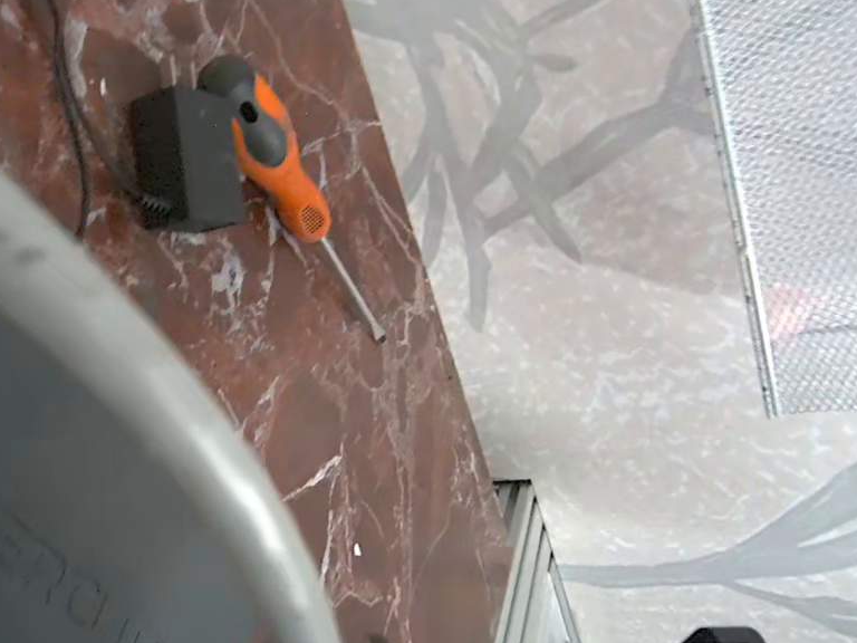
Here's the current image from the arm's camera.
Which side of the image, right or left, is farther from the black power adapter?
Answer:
right
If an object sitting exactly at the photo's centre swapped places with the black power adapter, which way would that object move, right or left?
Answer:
left
